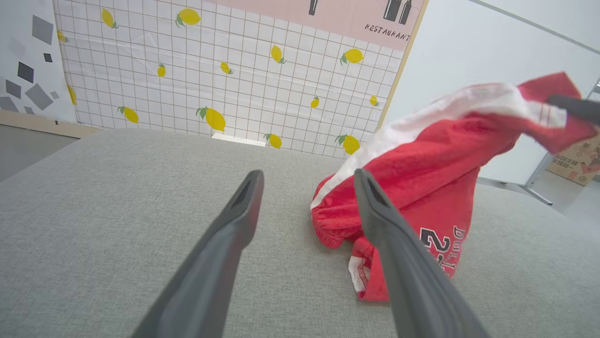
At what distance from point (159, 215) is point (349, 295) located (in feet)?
0.723

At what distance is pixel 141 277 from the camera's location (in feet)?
0.639

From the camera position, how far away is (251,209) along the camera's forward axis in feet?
0.275

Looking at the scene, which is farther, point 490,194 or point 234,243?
point 490,194

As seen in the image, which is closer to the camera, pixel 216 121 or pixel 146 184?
pixel 146 184

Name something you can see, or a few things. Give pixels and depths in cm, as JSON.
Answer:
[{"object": "shorts", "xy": [422, 169], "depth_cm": 21.7}, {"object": "lemon-print grid panel", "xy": [211, 70], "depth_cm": 83.8}]

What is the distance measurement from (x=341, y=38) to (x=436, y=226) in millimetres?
764

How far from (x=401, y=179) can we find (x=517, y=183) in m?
1.645

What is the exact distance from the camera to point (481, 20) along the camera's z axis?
0.909m

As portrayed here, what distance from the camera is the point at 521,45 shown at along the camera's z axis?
0.960 metres

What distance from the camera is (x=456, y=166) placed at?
210 mm

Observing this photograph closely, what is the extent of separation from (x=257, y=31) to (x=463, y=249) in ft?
2.718

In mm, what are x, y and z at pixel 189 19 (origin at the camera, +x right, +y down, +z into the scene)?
(-366, -471, 758)

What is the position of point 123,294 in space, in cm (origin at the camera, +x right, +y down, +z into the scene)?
(-14.3, 11.1, 18.0)

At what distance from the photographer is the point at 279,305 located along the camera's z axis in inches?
7.84

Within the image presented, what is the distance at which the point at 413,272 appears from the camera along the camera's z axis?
6.2 cm

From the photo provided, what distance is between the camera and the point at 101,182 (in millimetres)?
284

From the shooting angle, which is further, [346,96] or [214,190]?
[346,96]
